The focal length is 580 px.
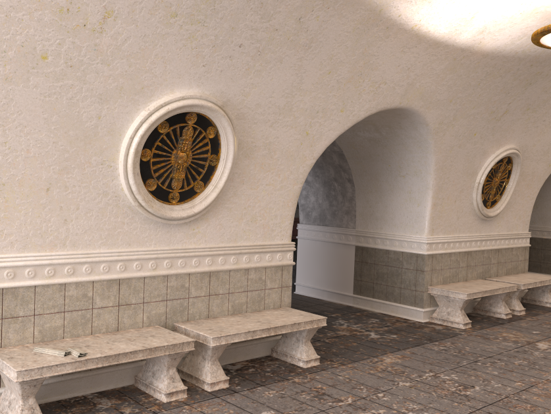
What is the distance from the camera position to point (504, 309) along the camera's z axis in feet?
29.6

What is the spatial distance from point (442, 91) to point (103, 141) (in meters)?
4.32

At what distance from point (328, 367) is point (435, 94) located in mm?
3513

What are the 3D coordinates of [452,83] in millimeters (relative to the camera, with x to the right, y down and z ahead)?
(2153, -1503, 7192)

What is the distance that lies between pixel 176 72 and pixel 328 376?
10.6ft

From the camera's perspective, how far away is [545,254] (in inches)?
517

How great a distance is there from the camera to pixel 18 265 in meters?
4.50

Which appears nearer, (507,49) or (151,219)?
(151,219)

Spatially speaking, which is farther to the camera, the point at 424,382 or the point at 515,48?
the point at 515,48

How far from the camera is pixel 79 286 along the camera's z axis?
192 inches

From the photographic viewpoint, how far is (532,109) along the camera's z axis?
880 cm

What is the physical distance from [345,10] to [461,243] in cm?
496

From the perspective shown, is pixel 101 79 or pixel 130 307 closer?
pixel 101 79

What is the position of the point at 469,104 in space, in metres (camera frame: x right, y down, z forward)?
(2.54, -1.34, 7.76)

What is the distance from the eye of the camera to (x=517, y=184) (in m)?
9.99

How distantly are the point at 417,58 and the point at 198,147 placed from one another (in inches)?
107

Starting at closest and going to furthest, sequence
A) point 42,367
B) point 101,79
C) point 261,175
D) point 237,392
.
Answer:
point 42,367 → point 101,79 → point 237,392 → point 261,175

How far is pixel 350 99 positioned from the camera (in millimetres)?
6370

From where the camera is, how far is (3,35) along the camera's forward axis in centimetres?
391

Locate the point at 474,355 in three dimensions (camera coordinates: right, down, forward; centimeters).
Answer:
(229, 171, 681)

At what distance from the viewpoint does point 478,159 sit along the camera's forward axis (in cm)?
882

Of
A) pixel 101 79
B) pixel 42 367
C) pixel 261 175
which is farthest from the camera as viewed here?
pixel 261 175

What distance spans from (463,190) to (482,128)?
99 cm
